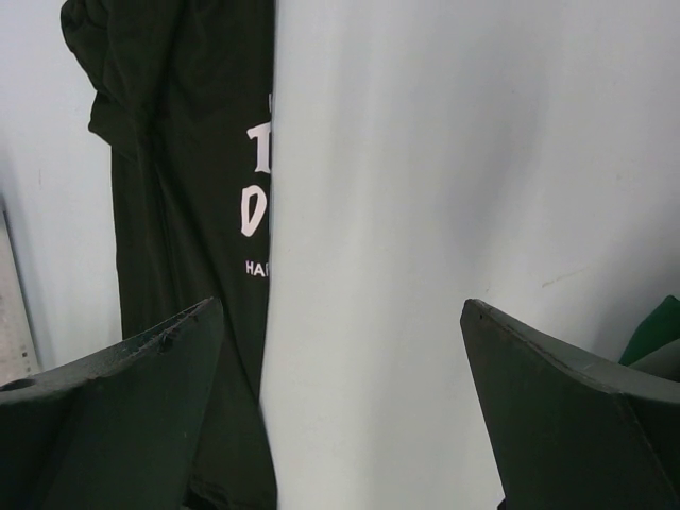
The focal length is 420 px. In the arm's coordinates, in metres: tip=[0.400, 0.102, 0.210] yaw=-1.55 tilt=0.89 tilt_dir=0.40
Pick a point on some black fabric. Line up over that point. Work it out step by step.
Black fabric: pixel (181, 69)
Where the gripper would land: (448, 261)
Offset right in the picture ≈ -0.254 m
Offset up in the picture ≈ 0.179 m
Picture right, in the arm's axes = (cos(yaw), sin(yaw)) = (cos(-1.55), sin(-1.55)) = (0.021, -1.000)
Picture up, in the arm's axes = (-sin(yaw), cos(yaw)) = (1.000, 0.021)
Move = offset right × picture right + offset up × picture up = -0.254 × (0.021, -1.000) + 0.179 × (1.000, 0.021) = (0.174, 0.258) m
Target = tip + move = (0.400, 0.102) + (0.174, 0.258) = (0.574, 0.360) m
Distance to move = √(0.174² + 0.258²) = 0.311 m
Lined up before moving (within 0.02 m)? 0.311 ≥ 0.02, so no
